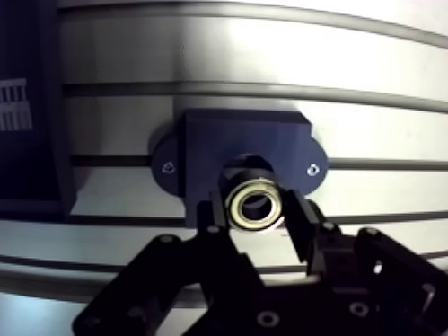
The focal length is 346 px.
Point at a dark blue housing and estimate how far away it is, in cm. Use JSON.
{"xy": [203, 142], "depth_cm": 19.9}
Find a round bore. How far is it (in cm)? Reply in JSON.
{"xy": [246, 167], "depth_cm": 18.9}
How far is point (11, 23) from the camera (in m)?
0.179
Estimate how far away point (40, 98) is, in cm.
20.3
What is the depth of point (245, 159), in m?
0.199
